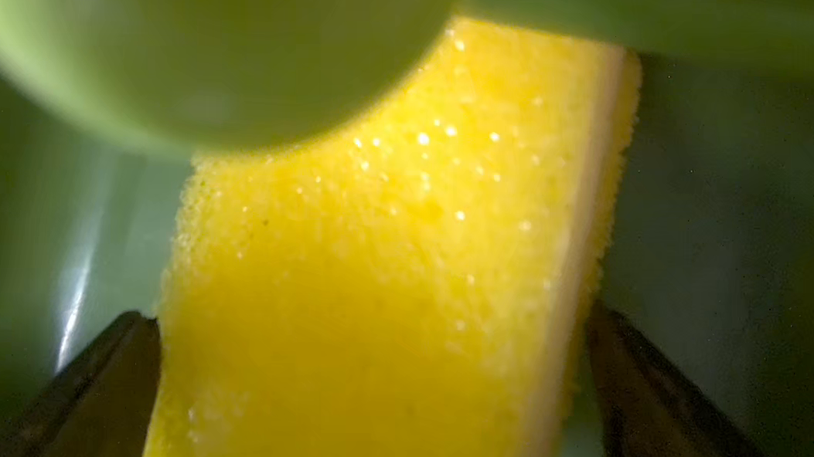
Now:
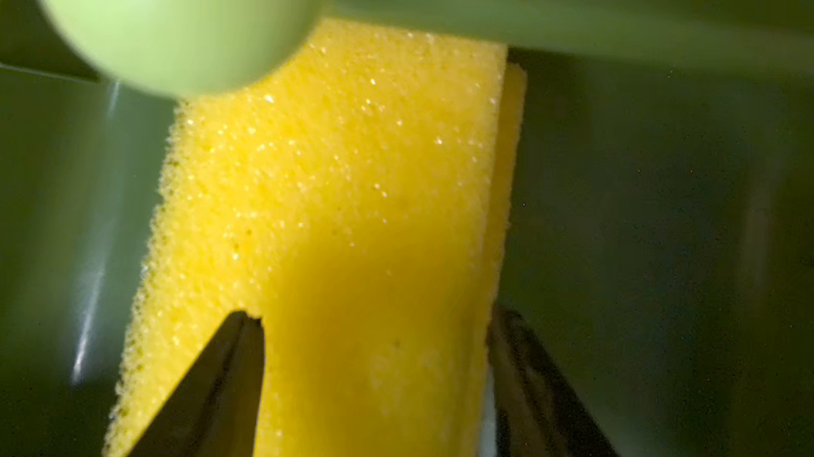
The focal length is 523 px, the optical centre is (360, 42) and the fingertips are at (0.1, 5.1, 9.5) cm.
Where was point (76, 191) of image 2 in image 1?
[55, 182]
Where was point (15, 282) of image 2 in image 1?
out of view
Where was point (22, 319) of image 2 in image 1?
out of view
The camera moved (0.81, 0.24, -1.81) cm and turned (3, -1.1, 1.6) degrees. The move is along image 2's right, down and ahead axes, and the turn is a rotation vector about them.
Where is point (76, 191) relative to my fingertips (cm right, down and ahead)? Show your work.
Same point in image 1: (55, 182)
Lens distortion: small
Corrected for the turn = (55, 182) rotated by (-3, 1.1, -1.6) degrees = (68, 219)
Shift in y = 219 - 191 = 28 px
Pixels from centre = 219 - 42 = 177 px
Depth = (focal length × move down - pixels from centre × move ahead) / shift = (523 × 0.24 - 177 × (-1.81)) / 28 = (125.52 - (-320.37)) / 28 = 445.89 / 28 = 15.9 cm
Right of the camera ≈ -8.7 cm
Down from the camera ≈ 4.3 cm
From the fingertips = (right, down, depth) - fingertips = (-8.7, 4.3, 15.9) - (0.1, 5.1, 9.5) = (-8.8, -0.8, 6.4) cm
Is that point where the fingertips would close? no
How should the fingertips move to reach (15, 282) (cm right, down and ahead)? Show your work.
Same point in image 1: out of view, so can't triangulate
Depth by eye ≈ 14.7 cm
Right of the camera ≈ -9.8 cm
Down from the camera ≈ 6.3 cm
From the fingertips = (right, down, depth) - fingertips = (-9.8, 6.3, 14.7) - (0.1, 5.1, 9.5) = (-9.9, 1.2, 5.2) cm
Is that point where the fingertips would close? no
